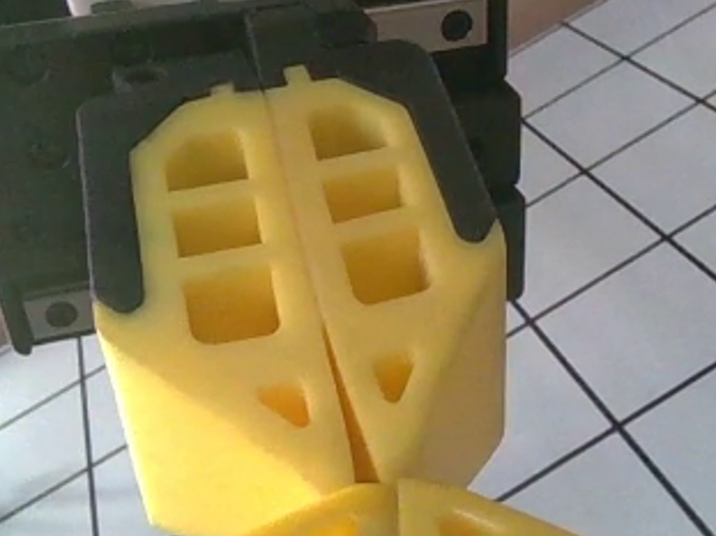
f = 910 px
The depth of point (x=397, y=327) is 11 centimeters.
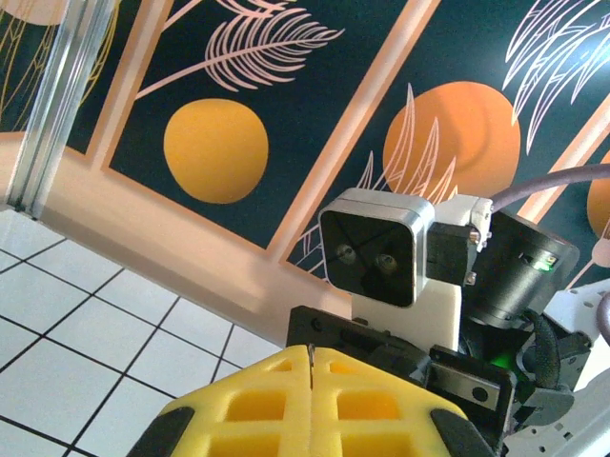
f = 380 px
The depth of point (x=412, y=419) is 6 centimeters.
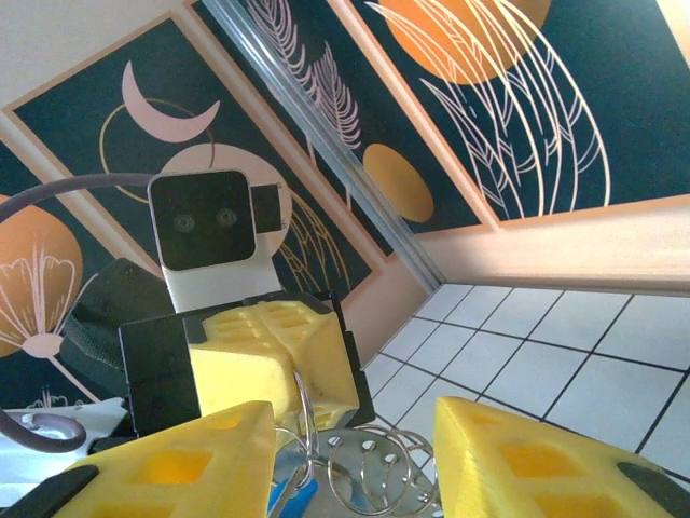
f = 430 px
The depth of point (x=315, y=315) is 15 centimeters.
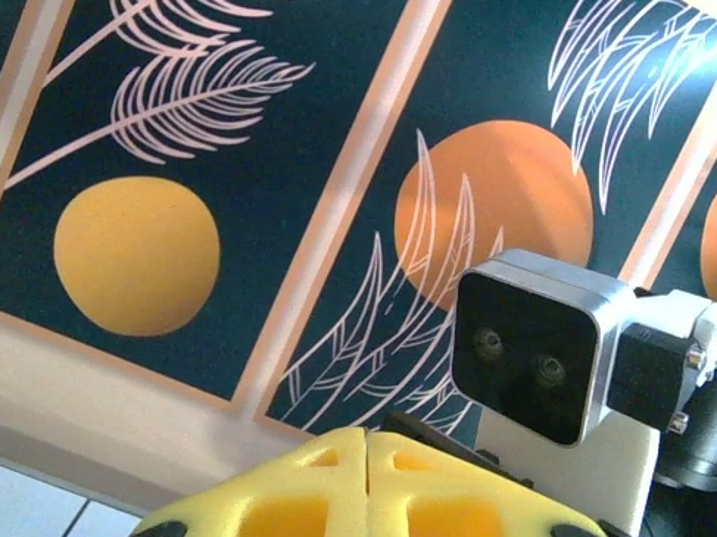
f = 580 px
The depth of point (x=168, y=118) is 61 centimeters.
